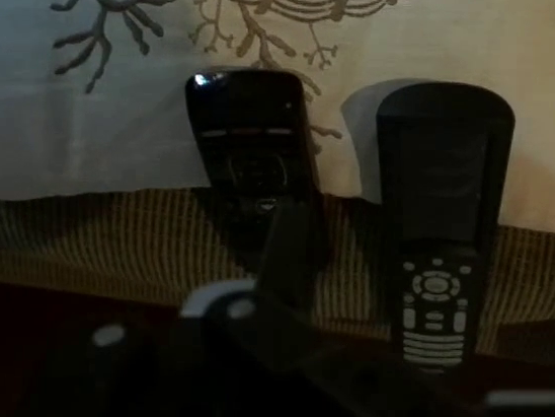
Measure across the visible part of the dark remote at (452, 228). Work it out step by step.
Actual size: about 5.7 cm
Edge pixels: (383, 217), (494, 235)
Size in the image = sqrt((494 - 383)^2 + (235 - 217)^2) = 112 px
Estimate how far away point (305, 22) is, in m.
0.36
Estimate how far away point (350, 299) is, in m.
0.46
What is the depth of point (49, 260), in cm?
46.9
